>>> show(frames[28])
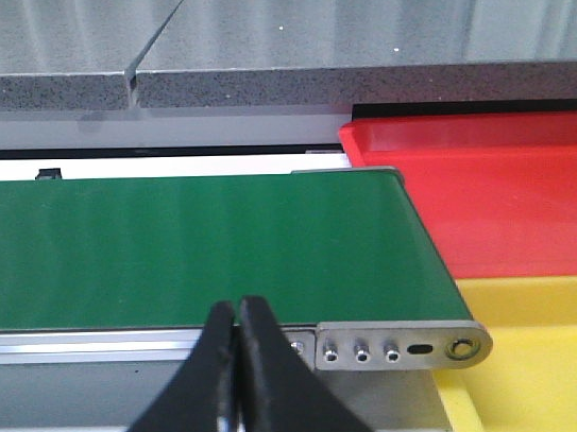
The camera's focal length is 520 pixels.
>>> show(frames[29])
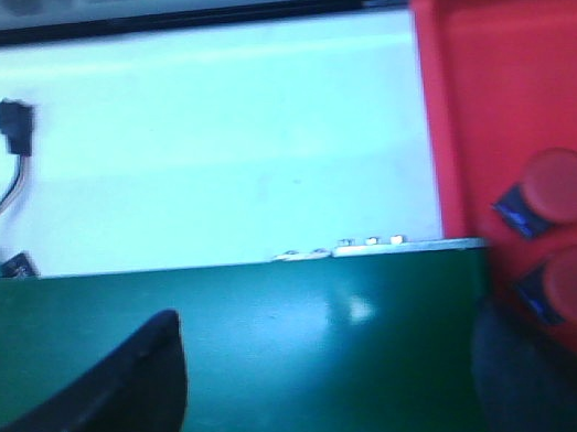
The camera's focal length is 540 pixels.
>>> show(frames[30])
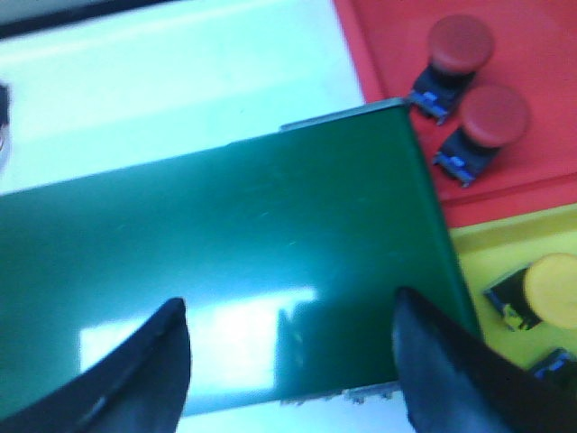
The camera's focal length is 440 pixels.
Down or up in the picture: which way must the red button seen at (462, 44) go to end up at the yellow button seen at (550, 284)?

down

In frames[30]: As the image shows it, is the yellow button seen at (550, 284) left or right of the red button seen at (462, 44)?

right

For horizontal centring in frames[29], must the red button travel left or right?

left

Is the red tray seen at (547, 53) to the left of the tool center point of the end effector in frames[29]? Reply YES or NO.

NO

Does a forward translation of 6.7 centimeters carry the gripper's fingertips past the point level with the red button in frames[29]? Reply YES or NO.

NO

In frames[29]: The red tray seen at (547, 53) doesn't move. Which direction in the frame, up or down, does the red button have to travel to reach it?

up

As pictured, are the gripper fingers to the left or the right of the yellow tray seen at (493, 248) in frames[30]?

left

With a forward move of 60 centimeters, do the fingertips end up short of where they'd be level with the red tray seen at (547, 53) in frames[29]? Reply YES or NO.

NO

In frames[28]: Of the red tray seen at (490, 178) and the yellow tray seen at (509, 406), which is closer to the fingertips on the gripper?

the yellow tray

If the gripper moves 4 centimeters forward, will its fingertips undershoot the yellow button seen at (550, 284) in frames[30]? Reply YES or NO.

YES

